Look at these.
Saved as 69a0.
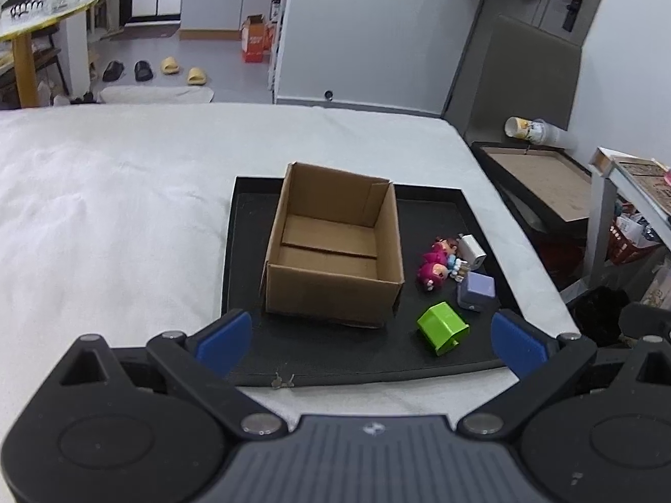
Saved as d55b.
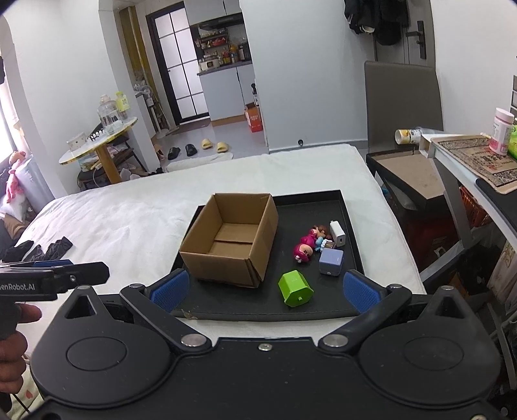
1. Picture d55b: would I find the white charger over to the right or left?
Right
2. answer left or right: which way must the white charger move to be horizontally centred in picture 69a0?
Left
